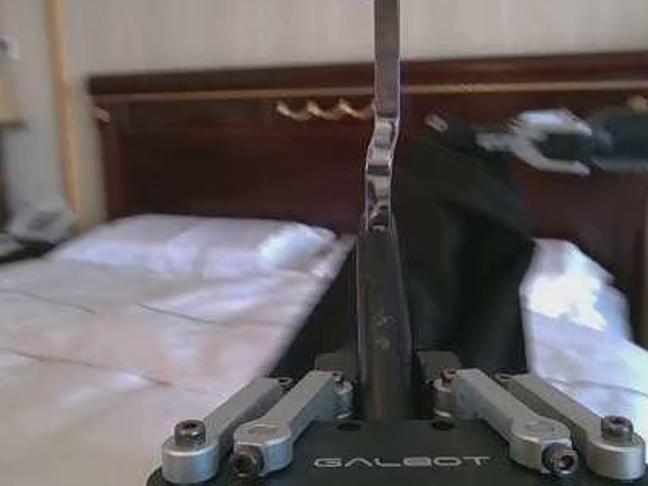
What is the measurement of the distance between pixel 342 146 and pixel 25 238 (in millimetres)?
1226

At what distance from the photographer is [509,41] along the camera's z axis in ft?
6.000

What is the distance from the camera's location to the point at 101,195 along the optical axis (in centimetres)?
257.1

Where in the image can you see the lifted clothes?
(467, 250)

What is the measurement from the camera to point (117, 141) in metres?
2.414

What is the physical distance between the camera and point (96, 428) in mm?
988

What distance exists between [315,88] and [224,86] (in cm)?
33.7

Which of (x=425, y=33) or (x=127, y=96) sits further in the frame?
(x=127, y=96)

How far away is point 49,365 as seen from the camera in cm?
124.8

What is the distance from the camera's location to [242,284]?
4.847 ft

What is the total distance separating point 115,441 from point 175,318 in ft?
1.238

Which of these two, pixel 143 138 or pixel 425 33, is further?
pixel 143 138

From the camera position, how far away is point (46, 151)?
265.8 centimetres

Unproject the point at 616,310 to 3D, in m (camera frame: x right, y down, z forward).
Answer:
(0.748, 0.172, 1.605)

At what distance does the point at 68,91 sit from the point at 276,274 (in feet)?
4.869

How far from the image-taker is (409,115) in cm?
193.4

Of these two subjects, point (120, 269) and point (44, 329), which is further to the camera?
point (120, 269)

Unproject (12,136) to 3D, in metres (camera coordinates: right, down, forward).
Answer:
(-1.319, -0.451, 2.723)
